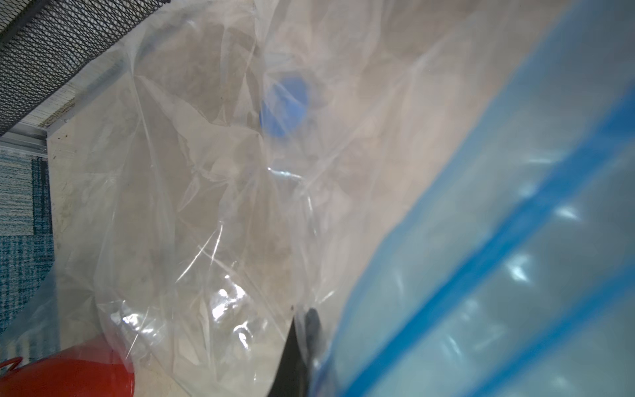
I'm wondering how far the spot at (113, 364) is from the spot at (101, 33). Answer in cm.
30.8 cm

I'm wondering how far the spot at (116, 139) is from the spot at (309, 342). Answer in cm.
37.5 cm

I'm wondering how far the spot at (92, 378) is from the spot at (72, 166). Answer in cm.
28.3 cm

Let me know whether the spot at (309, 342) is farther from the camera than 4 cm.
yes

The spot at (113, 364) is how far from the camera, in cm?
23.4 cm

When you look at this photo, can you tell me which of the two, the spot at (116, 139) or the spot at (101, 33), is positioned farther away from the camera that took it?
the spot at (116, 139)

Depth to the spot at (72, 166), please. Answer in cm.
33.6 cm

